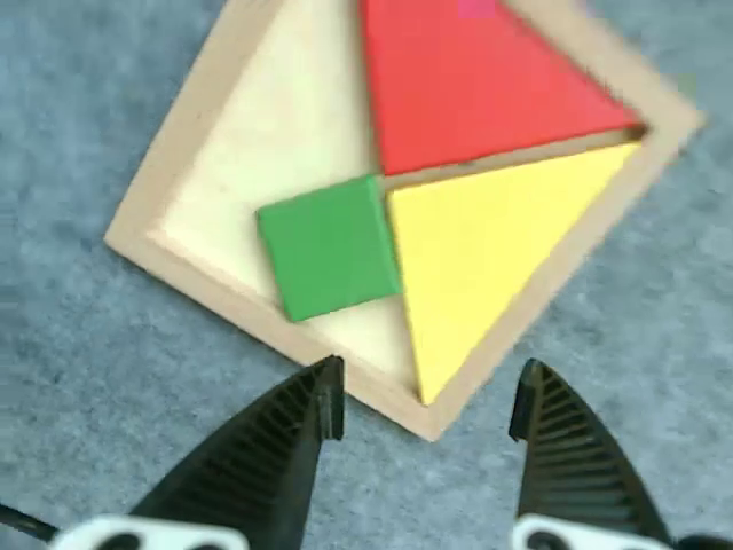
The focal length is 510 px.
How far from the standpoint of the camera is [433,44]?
5.13 inches

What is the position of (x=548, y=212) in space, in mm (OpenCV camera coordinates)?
(47, -18, 144)

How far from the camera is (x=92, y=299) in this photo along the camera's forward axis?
0.163m

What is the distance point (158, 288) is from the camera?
0.162m

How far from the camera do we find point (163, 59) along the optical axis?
142mm

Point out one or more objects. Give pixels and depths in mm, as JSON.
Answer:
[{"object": "large yellow triangle", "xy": [481, 241], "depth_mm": 147}]

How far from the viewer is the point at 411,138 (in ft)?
0.450

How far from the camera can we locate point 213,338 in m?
0.167

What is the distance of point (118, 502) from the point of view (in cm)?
18.4

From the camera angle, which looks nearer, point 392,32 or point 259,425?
point 259,425

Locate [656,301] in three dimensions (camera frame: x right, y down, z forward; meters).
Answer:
(0.086, 0.008, 0.160)

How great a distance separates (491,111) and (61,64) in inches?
4.65

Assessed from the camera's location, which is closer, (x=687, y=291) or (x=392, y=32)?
(x=392, y=32)

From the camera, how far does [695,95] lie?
143mm

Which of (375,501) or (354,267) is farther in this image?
(375,501)

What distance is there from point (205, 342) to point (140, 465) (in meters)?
0.053

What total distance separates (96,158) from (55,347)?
64mm

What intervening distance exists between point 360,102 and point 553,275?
0.074 meters
